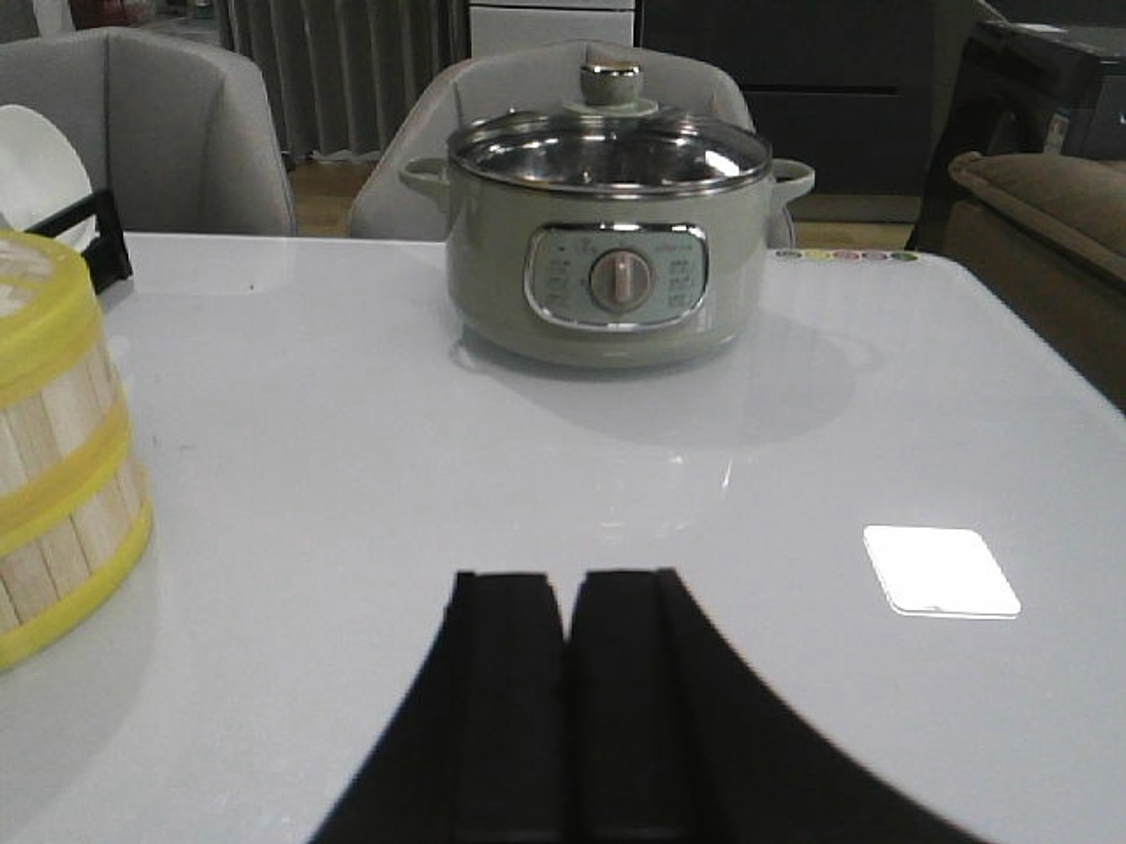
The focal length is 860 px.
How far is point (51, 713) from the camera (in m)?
0.362
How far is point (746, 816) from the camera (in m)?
0.067
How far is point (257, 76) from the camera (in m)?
0.997
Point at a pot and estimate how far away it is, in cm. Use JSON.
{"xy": [607, 218], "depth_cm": 55.5}
